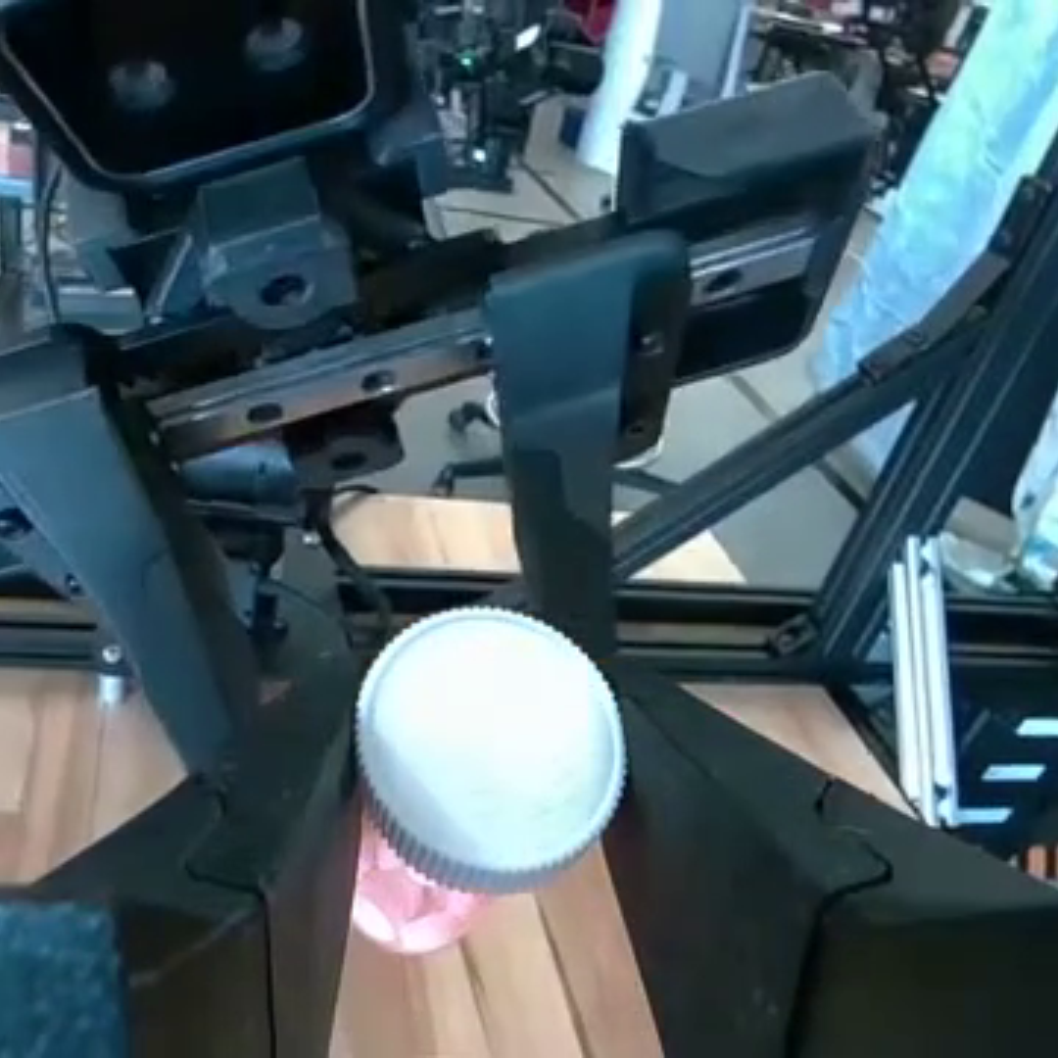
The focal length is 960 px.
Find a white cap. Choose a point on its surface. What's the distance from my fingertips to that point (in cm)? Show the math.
Where the fingertips would meet: at (494, 704), depth ~ 11.0 cm
White cap: at (489, 721), depth ~ 9.2 cm
Forward = object depth - fingertip depth = 9.2 - 11.0 = -1.8 cm
Right of the fingertips ~ -0.2 cm
Down from the fingertips ~ -0.1 cm
Total distance = sqrt(forward**2 + right**2 + down**2) = sqrt((-1.8)**2 + (-0.2)**2 + (-0.1)**2) = 1.8 cm
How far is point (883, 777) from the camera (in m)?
0.523
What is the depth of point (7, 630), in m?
0.475
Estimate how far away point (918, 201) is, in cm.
309.5
